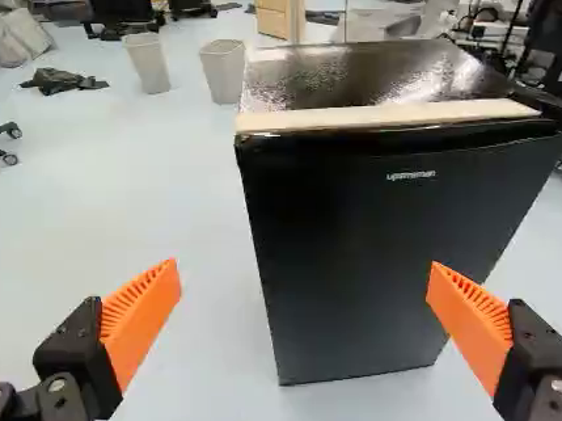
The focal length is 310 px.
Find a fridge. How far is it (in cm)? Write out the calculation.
Pixel: (387, 247)
Opposite edges: (247, 217), (534, 202)
Size in the image = sqrt((534 - 247)^2 + (217 - 202)^2) = 287 px
Real size: about 47.5 cm
Depth = focal length * real size / size in the image = 310 * 47.5 / 287 = 51.3 cm
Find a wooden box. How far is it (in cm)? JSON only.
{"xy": [270, 7], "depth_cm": 353.3}
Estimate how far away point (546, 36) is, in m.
2.413
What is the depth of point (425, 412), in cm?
88.1
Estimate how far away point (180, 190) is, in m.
1.631
